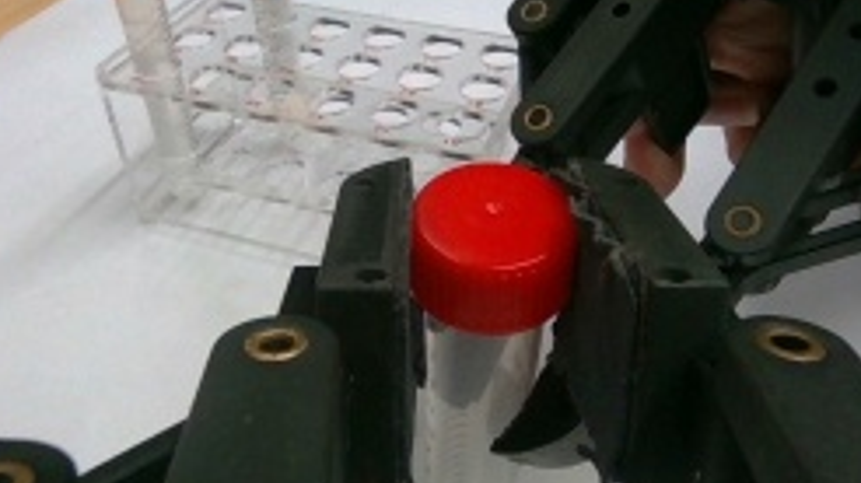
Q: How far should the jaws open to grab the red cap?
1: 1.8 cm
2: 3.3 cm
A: 1
